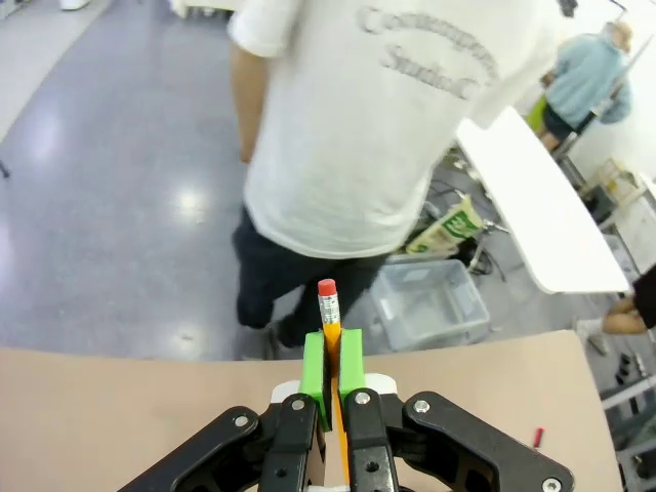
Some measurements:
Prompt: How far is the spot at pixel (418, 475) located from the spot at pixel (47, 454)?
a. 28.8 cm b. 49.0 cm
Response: b. 49.0 cm

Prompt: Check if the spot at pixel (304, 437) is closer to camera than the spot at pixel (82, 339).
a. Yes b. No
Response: a. Yes

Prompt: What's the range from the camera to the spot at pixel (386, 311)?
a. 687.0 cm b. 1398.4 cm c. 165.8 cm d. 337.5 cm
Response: c. 165.8 cm

